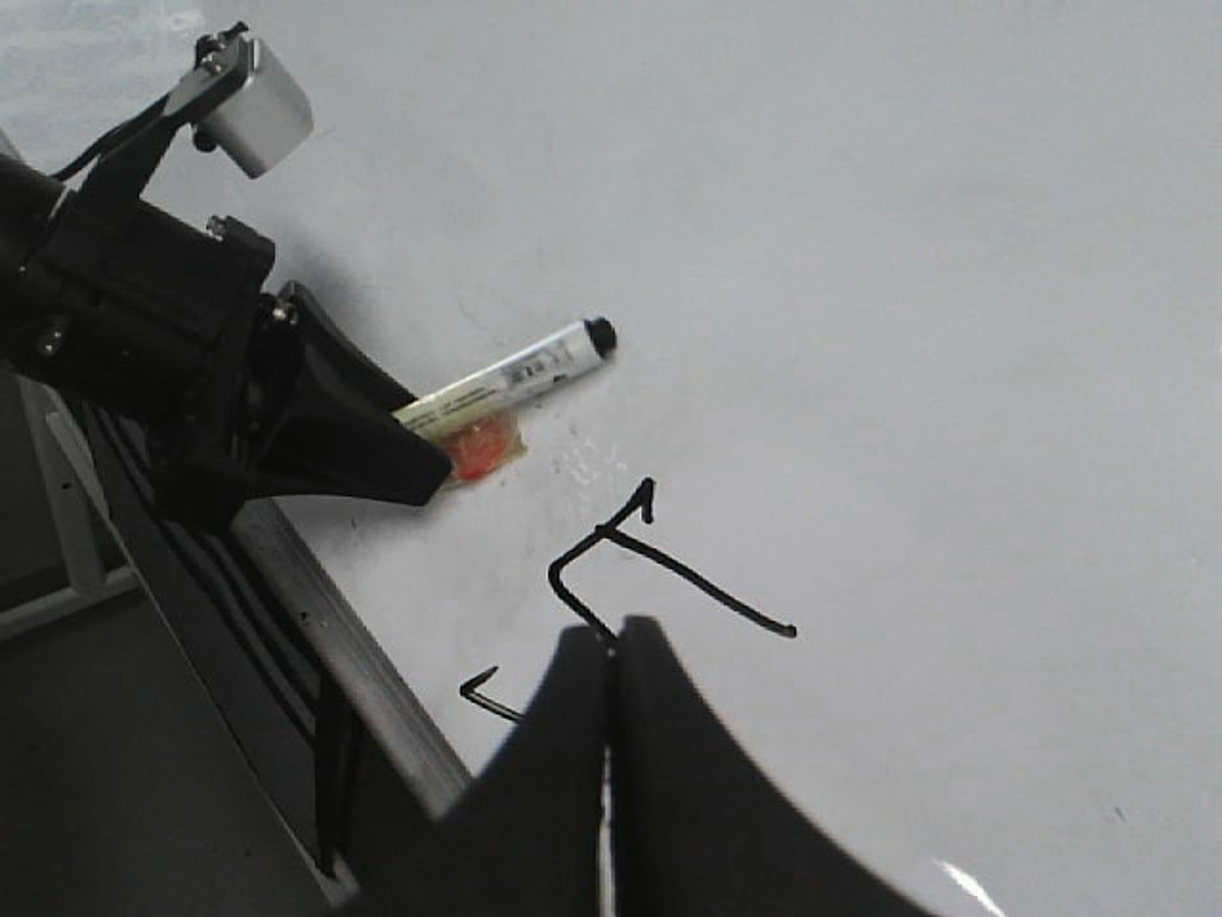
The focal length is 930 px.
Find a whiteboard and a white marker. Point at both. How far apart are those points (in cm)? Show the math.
Whiteboard: at (892, 247), depth: about 31.0 cm
White marker: at (579, 348), depth: about 34.3 cm
Gap across the image: about 10.9 cm
Depth gap = 34.3 - 31.0 = 3.3 cm
Total distance = sqrt(gap across the image^2 + depth gap^2) = sqrt(10.9^2 + 3.3^2) = 11.4 cm
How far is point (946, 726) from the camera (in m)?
0.267
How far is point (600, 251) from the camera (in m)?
0.356
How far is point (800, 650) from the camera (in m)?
0.289
